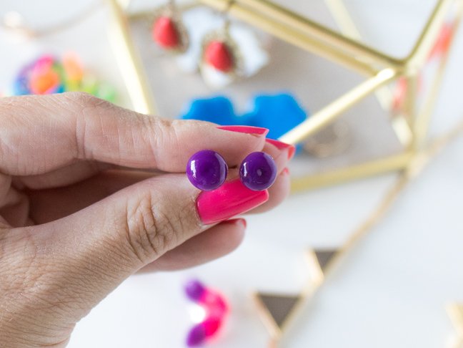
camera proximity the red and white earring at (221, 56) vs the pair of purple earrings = pair of purple earrings
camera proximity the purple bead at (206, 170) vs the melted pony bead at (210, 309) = purple bead
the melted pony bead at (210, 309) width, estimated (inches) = 0.6
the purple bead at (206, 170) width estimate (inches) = 0.4
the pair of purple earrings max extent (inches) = 0.9
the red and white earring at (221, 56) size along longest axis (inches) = 1.1
